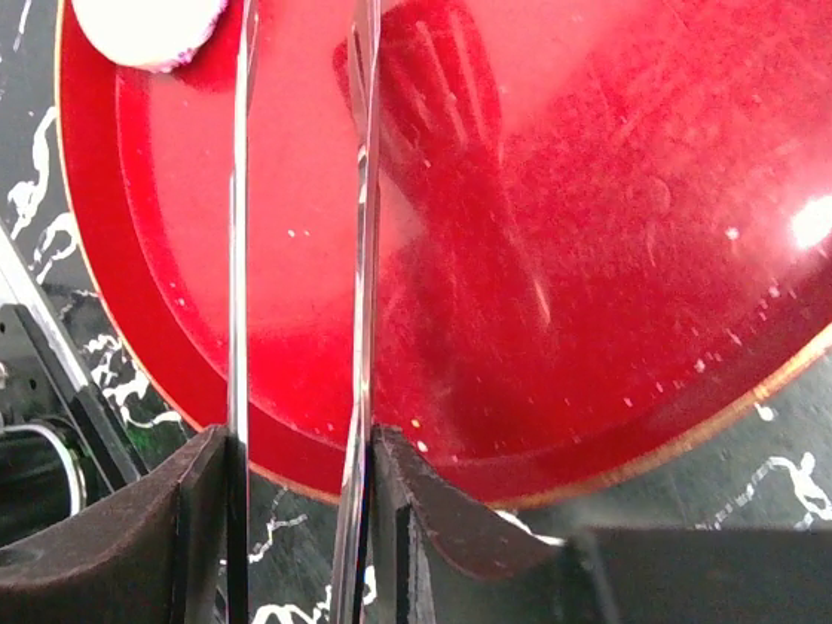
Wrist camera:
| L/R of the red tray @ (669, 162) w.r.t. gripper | Right |
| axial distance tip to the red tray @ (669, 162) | 65 mm |
